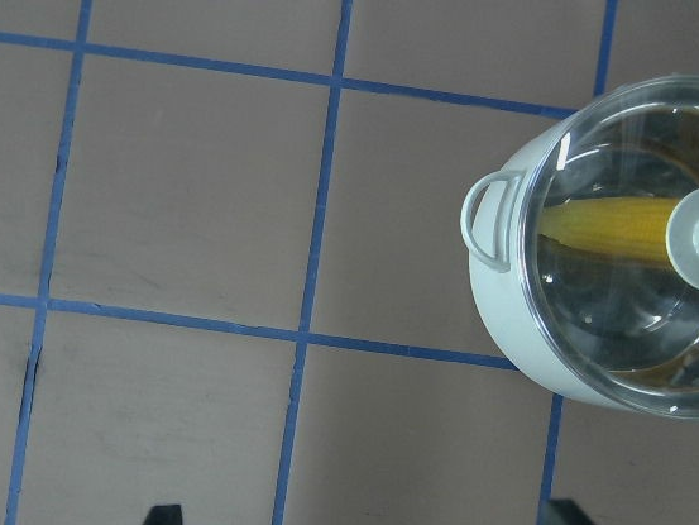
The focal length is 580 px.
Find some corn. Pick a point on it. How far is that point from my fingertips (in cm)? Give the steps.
Where the fingertips would meet: at (357, 515), depth ≈ 16.0 cm
Corn: at (625, 227), depth ≈ 45.3 cm
Ahead = object depth − fingertip depth = 45.3 − 16.0 = 29.3 cm
Right of the fingertips ≈ 22.9 cm
Down from the fingertips ≈ -11.7 cm
Distance = √(ahead² + right² + down²) = √(29.3² + 22.9² + (-11.7)²) = 39.0 cm
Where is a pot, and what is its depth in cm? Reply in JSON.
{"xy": [588, 237], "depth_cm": 46.3}
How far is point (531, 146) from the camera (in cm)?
46.3
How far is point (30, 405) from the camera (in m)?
0.534
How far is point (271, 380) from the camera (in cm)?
53.6
